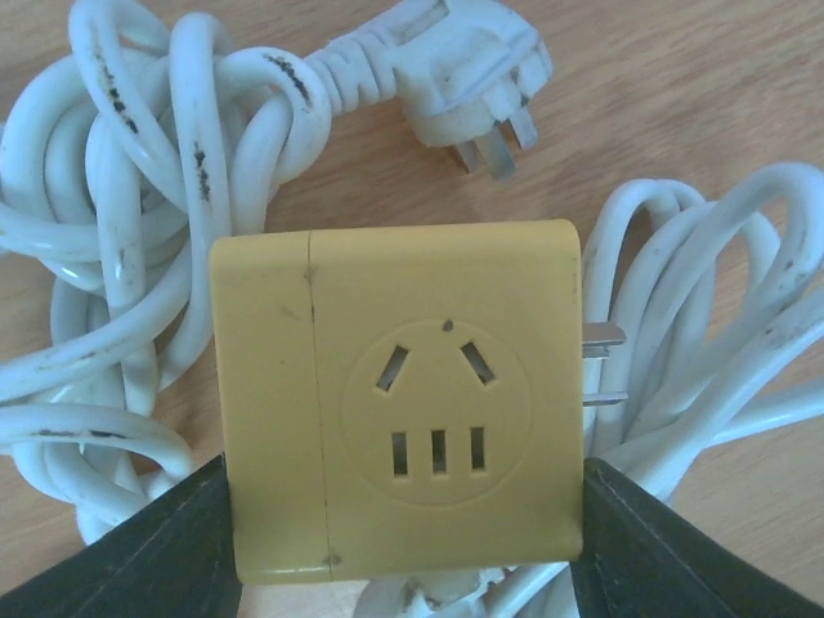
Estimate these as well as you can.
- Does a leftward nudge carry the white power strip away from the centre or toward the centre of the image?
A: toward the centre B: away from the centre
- B
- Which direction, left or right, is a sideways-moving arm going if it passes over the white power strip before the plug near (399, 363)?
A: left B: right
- B
